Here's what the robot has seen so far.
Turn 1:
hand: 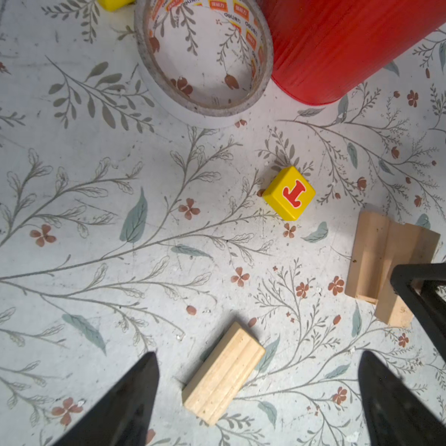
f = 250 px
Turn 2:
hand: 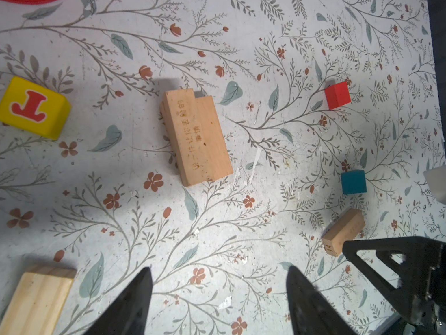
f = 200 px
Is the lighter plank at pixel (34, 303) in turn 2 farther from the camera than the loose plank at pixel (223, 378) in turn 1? no
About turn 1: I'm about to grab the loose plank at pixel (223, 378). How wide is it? 3.3 centimetres
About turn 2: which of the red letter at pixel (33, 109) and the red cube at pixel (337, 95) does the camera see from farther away the red cube
